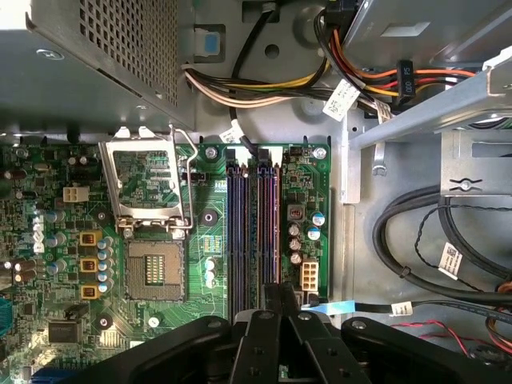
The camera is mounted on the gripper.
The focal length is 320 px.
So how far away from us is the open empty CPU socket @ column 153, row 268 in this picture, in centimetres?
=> 21.8 cm
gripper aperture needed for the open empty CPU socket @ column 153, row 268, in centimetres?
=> 4.0 cm
